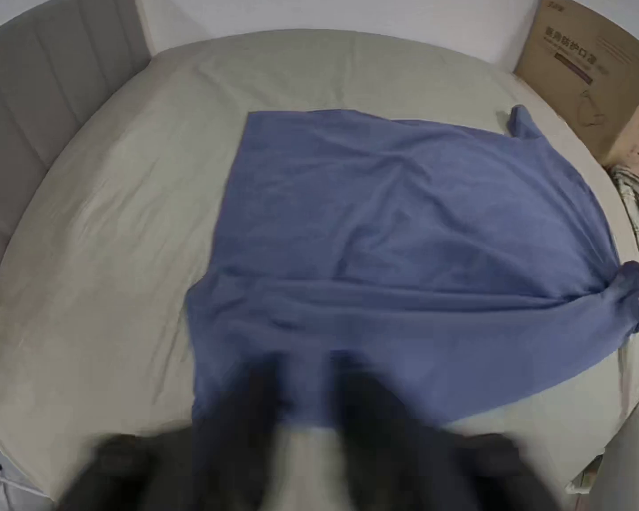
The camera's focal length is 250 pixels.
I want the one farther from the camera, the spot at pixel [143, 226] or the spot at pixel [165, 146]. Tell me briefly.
Farther: the spot at pixel [165, 146]

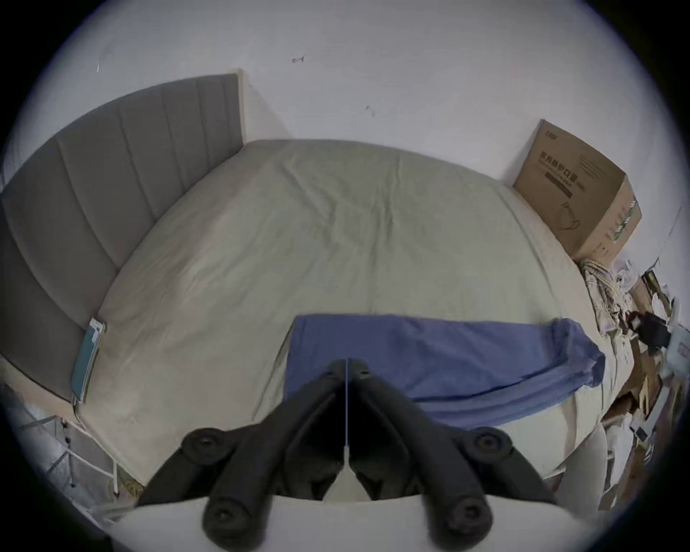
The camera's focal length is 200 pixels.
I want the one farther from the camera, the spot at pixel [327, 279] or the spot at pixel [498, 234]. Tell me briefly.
Farther: the spot at pixel [498, 234]

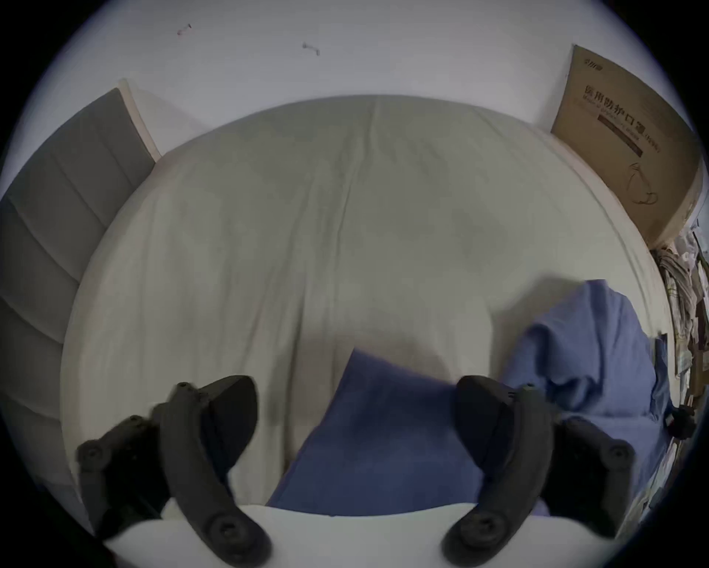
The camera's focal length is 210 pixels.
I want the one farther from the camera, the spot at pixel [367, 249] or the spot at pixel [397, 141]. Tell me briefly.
Farther: the spot at pixel [397, 141]

